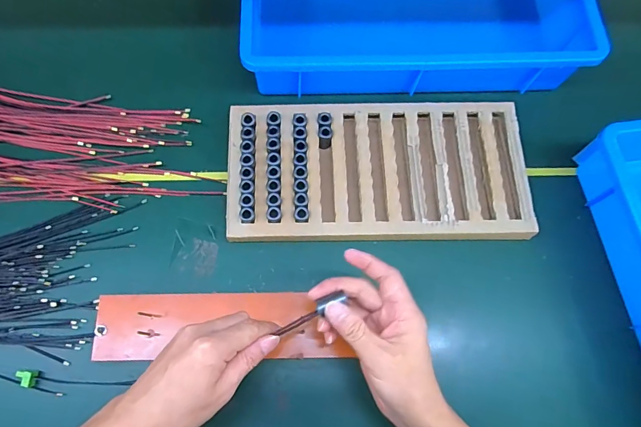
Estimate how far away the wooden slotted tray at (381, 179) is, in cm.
48.3
